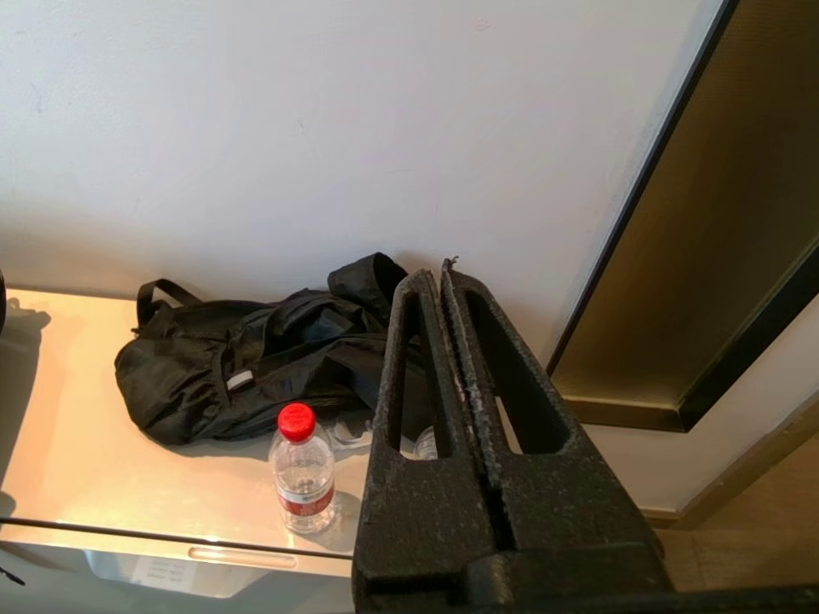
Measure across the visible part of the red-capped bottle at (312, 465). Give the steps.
Physical size ≈ 5.6 cm
Edges: (274, 475), (334, 460)
Size in the image = sqrt((334 - 274)^2 + (475 - 460)^2) = 62 px
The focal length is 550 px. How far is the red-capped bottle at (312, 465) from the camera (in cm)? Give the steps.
Distance = focal length * physical size / size in the image = 550 * 5.6 / 62 = 49.7 cm
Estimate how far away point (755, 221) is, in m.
0.66
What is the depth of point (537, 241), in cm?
68.8
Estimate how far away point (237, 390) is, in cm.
63.1
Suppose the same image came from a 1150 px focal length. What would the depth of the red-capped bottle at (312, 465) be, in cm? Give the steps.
Distance = focal length * physical size / size in the image = 1150 * 5.6 / 62 = 103.9 cm
